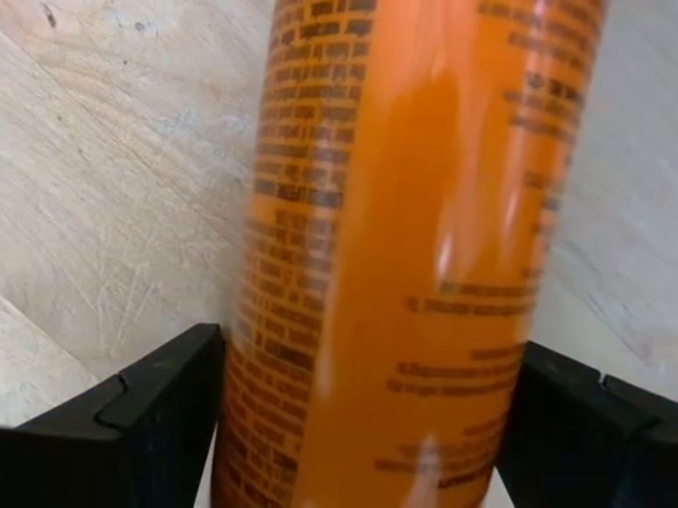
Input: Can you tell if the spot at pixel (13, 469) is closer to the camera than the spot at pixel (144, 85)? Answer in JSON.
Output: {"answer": true}
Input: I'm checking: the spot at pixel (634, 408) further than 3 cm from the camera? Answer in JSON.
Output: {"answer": true}
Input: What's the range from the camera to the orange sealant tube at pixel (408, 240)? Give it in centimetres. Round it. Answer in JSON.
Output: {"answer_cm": 6}
